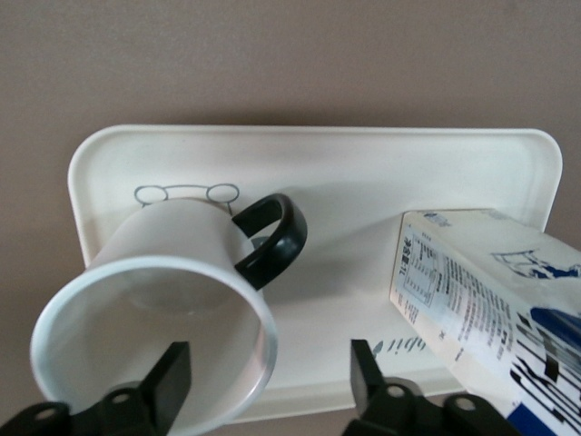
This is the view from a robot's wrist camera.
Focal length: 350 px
Operator: Does the cup at (173, 246) lie closer than 3 centimetres to the tips of the claw? Yes or no?
Robot: no
Operator: How far sideways must you move the gripper to be aligned with the tray at (363, 163) (cm)? Round it. Write numbers in words.
Robot: right five centimetres
Operator: How far away is the milk at (490, 310) from the hand's fingertips (cm)? Round it. Write numbers in words.
Robot: eleven centimetres
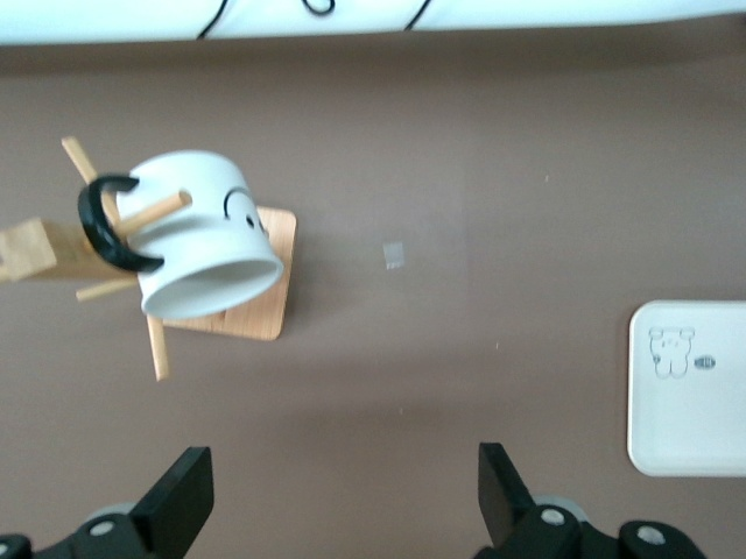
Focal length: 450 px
Operator: Does the cup at (204, 245) lie closer than 38 centimetres to the tips of the claw? Yes or no?
Robot: yes
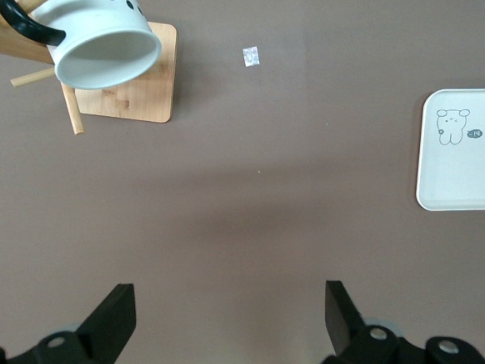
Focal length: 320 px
Operator: Does the cup at (100, 26) lie closer than 50 centimetres to the tips of the claw? Yes or no?
Robot: yes
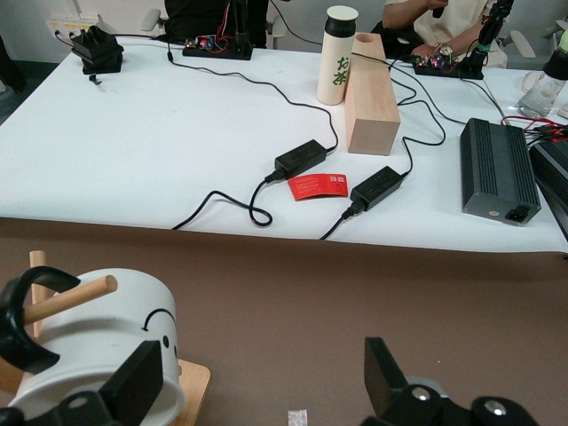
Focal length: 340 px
Operator: Does the wooden rack peg lie closer than 24 centimetres to the tips of the claw? Yes or no?
Robot: yes
